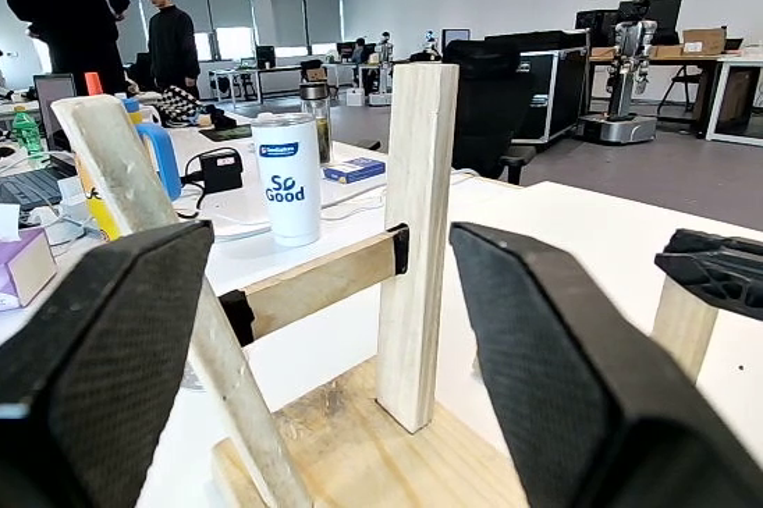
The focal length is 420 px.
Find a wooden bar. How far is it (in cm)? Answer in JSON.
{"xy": [421, 142], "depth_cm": 23.4}
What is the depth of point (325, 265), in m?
0.215
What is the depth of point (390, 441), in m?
0.248
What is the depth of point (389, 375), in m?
0.267
